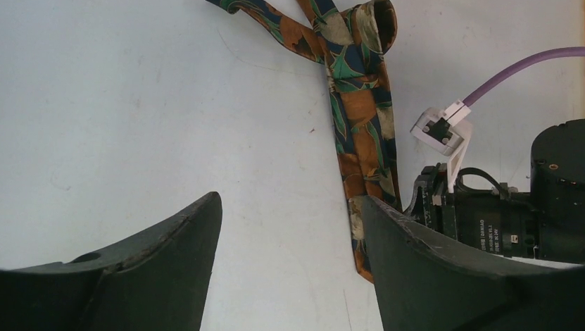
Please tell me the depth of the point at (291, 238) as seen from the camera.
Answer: Its depth is about 32.4cm.
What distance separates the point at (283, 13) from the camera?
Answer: Somewhere near 33.1cm.
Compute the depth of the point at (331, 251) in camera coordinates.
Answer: Its depth is about 34.2cm.
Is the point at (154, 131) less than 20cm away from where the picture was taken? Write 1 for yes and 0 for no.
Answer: 0
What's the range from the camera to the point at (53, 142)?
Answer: Its depth is about 24.8cm.
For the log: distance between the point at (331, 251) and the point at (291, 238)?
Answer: Around 5.2cm, point to point.
